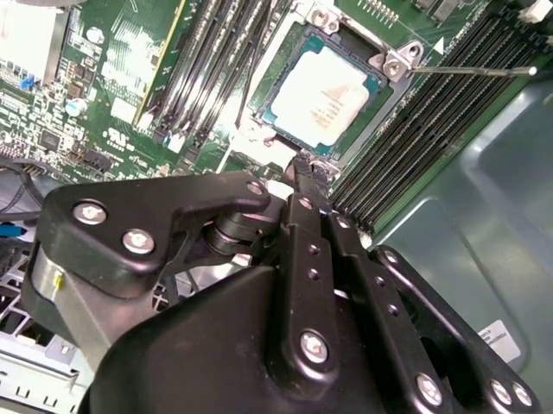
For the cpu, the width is 48 mm.
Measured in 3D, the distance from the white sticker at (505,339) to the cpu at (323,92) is 140 mm.
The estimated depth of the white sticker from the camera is 133 mm.
